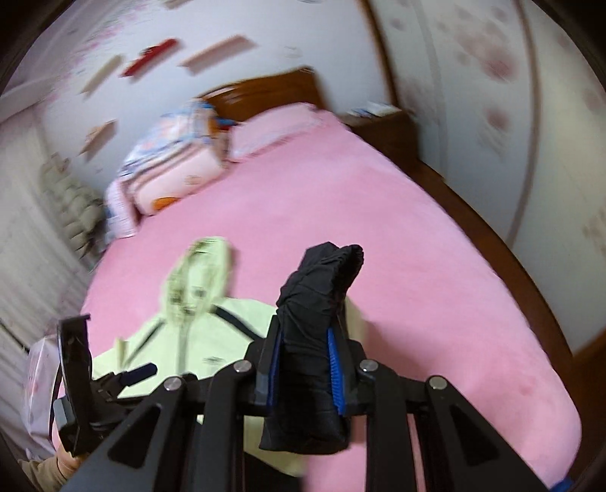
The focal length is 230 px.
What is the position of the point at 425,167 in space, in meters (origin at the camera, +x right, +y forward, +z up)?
(0.956, 1.560, 0.738)

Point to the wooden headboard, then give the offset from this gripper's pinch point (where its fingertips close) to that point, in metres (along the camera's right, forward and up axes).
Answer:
(264, 90), offset (-0.283, 1.178, 1.236)

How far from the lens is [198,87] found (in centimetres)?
126.4

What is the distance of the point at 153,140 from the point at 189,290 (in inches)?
41.53

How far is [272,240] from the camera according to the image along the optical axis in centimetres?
65.2

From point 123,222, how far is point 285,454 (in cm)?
151.1

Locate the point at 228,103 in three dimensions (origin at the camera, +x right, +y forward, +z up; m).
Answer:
(-0.544, 1.325, 1.127)

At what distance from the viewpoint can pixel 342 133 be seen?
42.89 inches

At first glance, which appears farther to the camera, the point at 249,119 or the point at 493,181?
the point at 249,119

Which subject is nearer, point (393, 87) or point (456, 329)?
point (456, 329)

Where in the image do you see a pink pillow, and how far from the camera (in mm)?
(273, 128), 1255 mm

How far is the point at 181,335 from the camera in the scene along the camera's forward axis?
50.1 centimetres

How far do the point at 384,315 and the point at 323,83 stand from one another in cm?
174.4

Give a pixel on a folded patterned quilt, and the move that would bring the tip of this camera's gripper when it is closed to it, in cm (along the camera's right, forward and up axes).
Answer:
(170, 166), offset (-75.4, 94.1, 56.1)

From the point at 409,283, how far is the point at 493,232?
3.459ft

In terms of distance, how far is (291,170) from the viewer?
3.122ft

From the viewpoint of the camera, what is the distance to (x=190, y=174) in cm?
111.4

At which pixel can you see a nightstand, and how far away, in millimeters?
(383,125), 1290 millimeters

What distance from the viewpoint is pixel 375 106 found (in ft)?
4.653

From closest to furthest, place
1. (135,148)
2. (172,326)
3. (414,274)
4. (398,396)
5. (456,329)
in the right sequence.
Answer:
(398,396)
(456,329)
(414,274)
(172,326)
(135,148)

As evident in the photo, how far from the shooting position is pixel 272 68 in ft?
4.162
